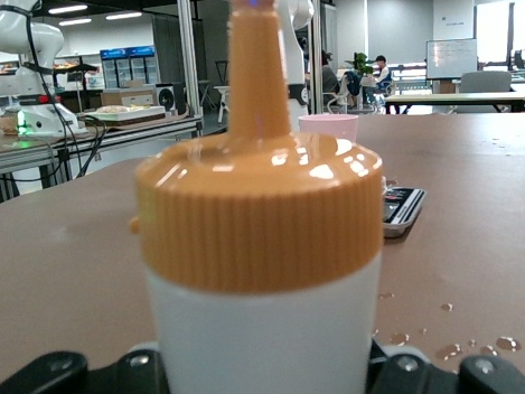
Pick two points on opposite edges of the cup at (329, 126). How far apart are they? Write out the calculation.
True size ≈ 7.1 cm
Opposite edges: (298, 124), (356, 128)
Size in pixels = √((356 - 298)² + (128 - 124)²) = 58 px
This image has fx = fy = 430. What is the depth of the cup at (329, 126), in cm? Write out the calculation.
Distance = focal length · true size / size in pixels = 430 · 7.1 / 58 = 52.6 cm
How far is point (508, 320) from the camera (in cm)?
30.6
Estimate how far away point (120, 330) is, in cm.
31.3
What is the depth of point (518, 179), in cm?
68.4
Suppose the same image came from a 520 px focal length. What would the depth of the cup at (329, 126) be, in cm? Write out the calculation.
Distance = focal length · true size / size in pixels = 520 · 7.1 / 58 = 63.7 cm
